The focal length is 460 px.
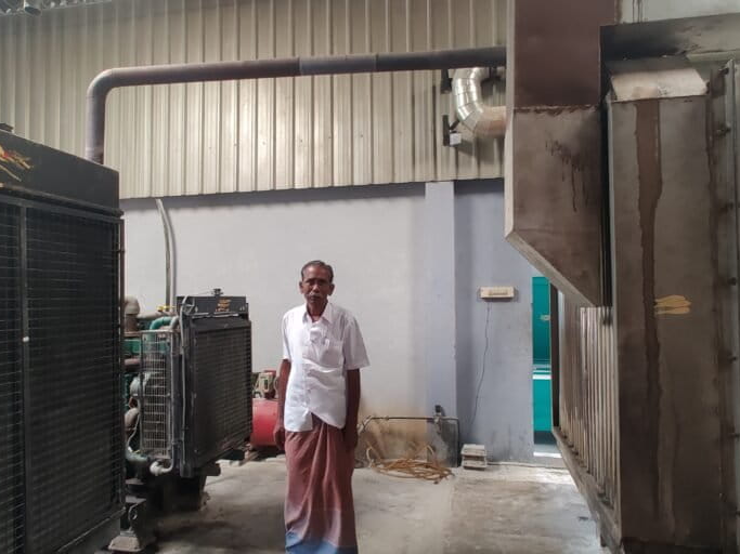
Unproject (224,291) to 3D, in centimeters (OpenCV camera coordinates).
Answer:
(-192, 19, 602)

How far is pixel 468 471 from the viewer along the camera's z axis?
4949 millimetres

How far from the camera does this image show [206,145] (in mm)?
6022

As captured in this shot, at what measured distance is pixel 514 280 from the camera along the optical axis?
5.35m

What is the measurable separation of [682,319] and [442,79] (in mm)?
4432

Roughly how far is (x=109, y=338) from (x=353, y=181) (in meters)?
3.79

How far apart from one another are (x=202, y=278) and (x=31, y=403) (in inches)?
172

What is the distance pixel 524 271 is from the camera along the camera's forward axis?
210 inches

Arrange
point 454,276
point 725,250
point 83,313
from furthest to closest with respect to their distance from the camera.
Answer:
point 454,276, point 83,313, point 725,250

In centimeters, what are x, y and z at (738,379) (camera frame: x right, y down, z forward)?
(132, 37, 171)

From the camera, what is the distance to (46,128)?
6.50 meters

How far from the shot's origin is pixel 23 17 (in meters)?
6.49

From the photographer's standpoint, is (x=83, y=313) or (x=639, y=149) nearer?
(x=639, y=149)

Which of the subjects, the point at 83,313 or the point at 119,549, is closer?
the point at 83,313

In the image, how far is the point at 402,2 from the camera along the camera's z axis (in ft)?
18.0

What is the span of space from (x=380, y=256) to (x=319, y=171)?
1.31m

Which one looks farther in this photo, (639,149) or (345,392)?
(345,392)

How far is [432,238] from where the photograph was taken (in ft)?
17.7

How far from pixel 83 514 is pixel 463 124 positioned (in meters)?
4.86

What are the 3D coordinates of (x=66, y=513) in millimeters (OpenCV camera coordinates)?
(-1362, 1062, 2024)

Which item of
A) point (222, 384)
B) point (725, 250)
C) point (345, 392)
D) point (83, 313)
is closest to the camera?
point (725, 250)

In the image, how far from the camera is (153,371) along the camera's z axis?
3.23m

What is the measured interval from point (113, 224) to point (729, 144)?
2728 millimetres
